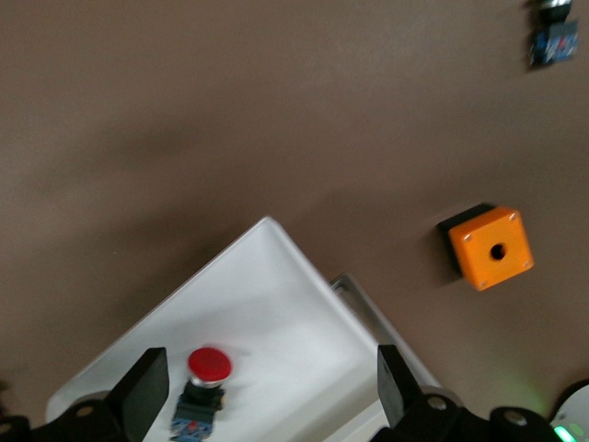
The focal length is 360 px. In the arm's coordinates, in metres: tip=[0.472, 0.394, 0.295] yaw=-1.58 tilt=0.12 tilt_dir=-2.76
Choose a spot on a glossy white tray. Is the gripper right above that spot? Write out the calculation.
Glossy white tray: at (266, 305)
Where the gripper would land: (274, 253)
Error right in the picture ~ -0.008 m
Error up in the picture ~ -0.049 m
Picture right, in the arm's axes = (cos(yaw), sin(yaw)) = (cos(-1.58), sin(-1.58)) = (-0.009, -1.000)
Picture up, in the arm's axes = (-sin(yaw), cos(yaw)) = (1.000, -0.009)
Move = error right * picture right + error up * picture up = -0.008 * (-0.009, -1.000) + (-0.049) * (1.000, -0.009) = (-0.049, 0.008) m
New position = tip + move = (0.472, 0.394) + (-0.049, 0.008) = (0.423, 0.402) m
Length of the move = sqrt((-0.049)**2 + 0.008**2) = 0.050 m
Lined up (within 0.02 m)? 0.050 >= 0.02, so no
